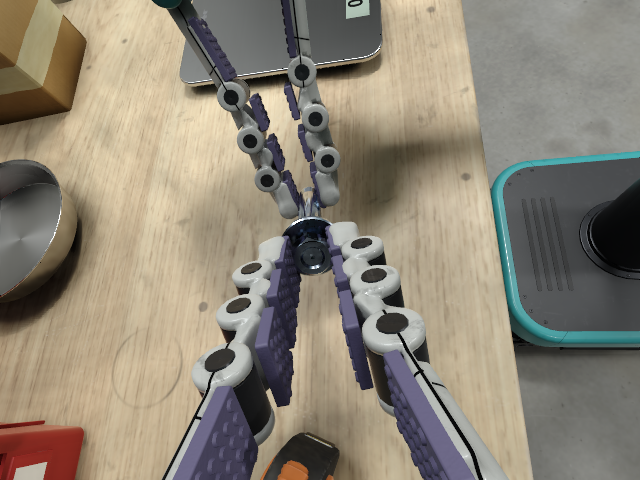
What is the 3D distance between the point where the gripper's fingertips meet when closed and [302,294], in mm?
173

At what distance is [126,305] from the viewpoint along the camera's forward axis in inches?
13.75

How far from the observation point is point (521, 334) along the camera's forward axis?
93.0 cm

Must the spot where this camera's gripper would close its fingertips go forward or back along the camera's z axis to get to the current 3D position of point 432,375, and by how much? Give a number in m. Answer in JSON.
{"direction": "back", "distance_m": 0.066}

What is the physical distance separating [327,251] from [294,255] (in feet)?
0.045

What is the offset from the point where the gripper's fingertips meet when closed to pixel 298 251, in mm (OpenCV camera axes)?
(-6, -8, 9)

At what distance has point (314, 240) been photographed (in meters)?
0.157

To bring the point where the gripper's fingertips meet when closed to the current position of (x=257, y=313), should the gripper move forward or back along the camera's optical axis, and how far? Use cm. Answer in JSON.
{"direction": "back", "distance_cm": 3.8}

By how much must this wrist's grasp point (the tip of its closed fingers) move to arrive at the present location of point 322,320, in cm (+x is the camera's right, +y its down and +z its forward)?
(0.5, 5.2, 15.8)

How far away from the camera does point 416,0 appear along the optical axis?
0.405 metres

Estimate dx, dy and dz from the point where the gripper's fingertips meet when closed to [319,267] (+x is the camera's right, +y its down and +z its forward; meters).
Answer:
(0.002, -0.002, 0.013)

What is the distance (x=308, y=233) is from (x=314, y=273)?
0.017m

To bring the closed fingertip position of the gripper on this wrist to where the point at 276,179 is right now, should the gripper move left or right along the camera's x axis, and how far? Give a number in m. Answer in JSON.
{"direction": "left", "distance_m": 0.023}

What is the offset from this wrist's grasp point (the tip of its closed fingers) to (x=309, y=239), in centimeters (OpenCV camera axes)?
(-0.2, -1.3, 0.8)

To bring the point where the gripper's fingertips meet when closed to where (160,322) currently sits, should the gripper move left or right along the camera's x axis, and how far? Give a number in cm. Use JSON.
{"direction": "left", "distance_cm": 13.8}

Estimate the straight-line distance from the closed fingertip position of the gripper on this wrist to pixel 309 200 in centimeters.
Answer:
7.5

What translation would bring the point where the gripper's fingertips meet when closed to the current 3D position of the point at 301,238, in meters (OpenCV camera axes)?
(-0.005, -0.014, 0.013)

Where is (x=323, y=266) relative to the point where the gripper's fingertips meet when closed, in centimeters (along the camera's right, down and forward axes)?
(0.4, -0.2, 1.2)

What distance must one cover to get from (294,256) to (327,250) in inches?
0.55

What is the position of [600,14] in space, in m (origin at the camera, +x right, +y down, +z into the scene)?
(1.025, -0.824, 1.395)
